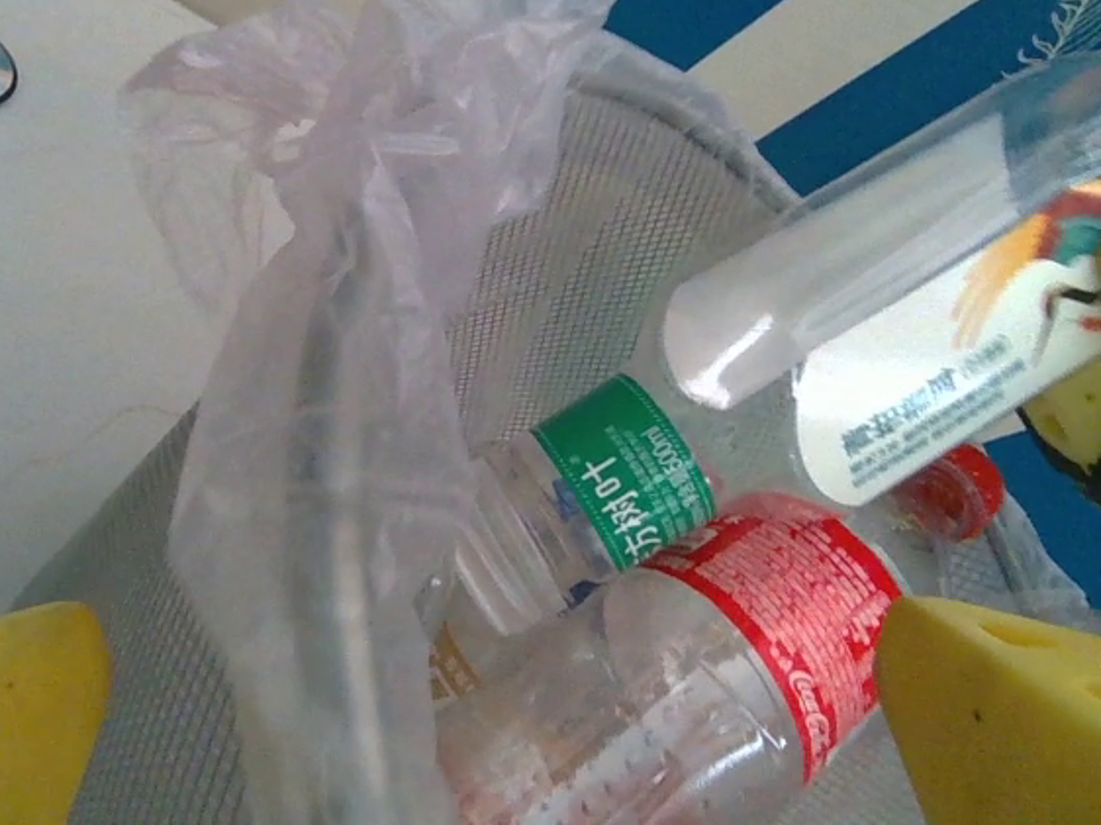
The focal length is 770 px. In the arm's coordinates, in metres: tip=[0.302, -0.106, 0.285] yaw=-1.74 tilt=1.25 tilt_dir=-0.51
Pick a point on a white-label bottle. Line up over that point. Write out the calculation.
White-label bottle: pixel (906, 336)
Going straight down, the gripper lands: left of the image
Offset right in the image ≈ 0.089 m
Offset up in the image ≈ 0.073 m
Image right, in the arm's axes = (cos(yaw), sin(yaw)) = (cos(-1.74), sin(-1.74)) = (-0.168, -0.986)
Image up, in the arm's axes = (-sin(yaw), cos(yaw)) = (0.986, -0.168)
Move = offset right × image right + offset up × image up = 0.089 × (-0.168, -0.986) + 0.073 × (0.986, -0.168) = (0.057, -0.100) m
Goal = tip + move = (0.302, -0.106) + (0.057, -0.100) = (0.359, -0.206) m
Length of the move = √(0.057² + (-0.100)²) = 0.115 m
Lined up to begin with (within 0.02 m)? 0.115 ≥ 0.02, so no
